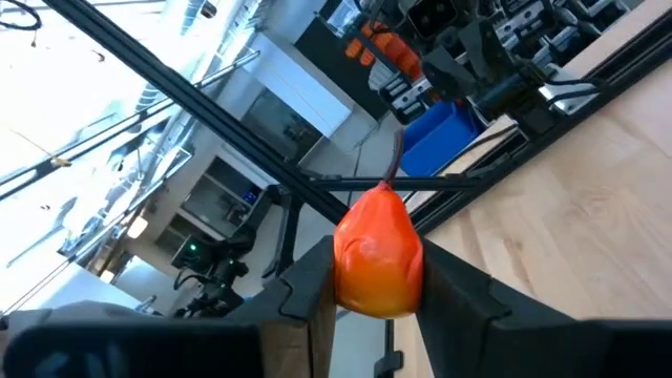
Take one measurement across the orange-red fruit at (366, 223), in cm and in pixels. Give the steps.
Real span ≈ 2.0 cm
Opposite edges: (339, 223), (412, 223)
Span in pixels = 412 - 339 = 73 px
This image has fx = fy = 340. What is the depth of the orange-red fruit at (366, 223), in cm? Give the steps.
Depth = focal length * real span / span in pixels = 340 * 2.0 / 73 = 9.3 cm
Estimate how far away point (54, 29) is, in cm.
317.1
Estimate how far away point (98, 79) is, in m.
3.907
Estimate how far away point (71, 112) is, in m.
3.784
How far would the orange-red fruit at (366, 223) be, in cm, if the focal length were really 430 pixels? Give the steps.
Depth = focal length * real span / span in pixels = 430 * 2.0 / 73 = 11.8 cm
